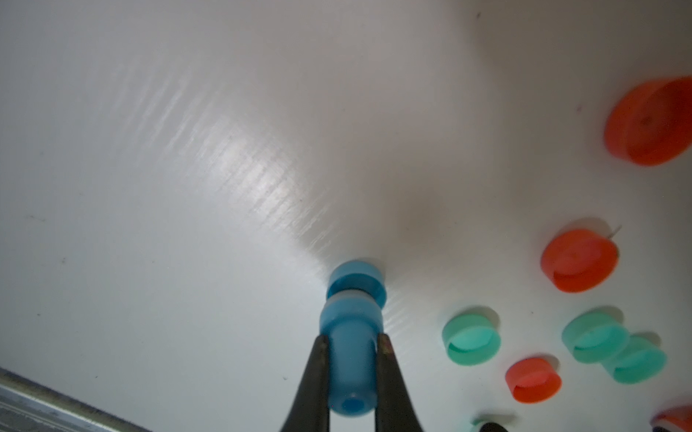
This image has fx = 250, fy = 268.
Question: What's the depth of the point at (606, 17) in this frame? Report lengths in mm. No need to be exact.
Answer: 71

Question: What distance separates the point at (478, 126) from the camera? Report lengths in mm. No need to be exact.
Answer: 84

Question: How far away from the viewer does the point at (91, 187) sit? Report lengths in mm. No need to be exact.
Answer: 92

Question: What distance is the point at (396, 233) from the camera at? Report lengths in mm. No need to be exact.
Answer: 101

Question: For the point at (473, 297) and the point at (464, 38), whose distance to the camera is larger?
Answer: point at (473, 297)

